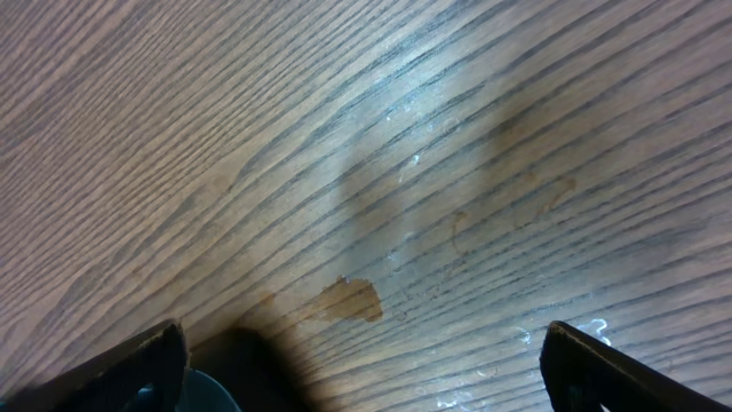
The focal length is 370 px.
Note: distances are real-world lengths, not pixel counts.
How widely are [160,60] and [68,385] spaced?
16.5cm

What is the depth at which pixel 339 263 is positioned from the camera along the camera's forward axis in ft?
0.603

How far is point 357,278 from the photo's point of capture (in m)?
0.183

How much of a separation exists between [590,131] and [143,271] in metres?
0.240

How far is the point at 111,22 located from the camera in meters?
0.183

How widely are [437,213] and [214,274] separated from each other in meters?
0.127

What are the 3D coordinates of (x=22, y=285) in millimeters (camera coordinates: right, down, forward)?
(-230, 55, 248)

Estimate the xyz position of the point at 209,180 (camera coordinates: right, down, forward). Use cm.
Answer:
(-7.9, -1.3, 19.1)

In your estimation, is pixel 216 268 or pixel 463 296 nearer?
pixel 463 296

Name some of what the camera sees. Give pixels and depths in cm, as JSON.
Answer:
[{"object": "small brown stain", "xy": [350, 300], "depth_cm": 18.8}]

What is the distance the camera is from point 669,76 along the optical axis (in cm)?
13.3

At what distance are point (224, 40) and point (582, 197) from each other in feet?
0.560

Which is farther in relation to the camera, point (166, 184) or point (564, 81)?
point (166, 184)

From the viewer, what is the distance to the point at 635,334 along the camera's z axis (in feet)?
0.514

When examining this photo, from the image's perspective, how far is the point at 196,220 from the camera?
199 millimetres

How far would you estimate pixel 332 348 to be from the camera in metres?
0.197

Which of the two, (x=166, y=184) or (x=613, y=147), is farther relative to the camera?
(x=166, y=184)

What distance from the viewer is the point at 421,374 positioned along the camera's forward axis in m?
0.188
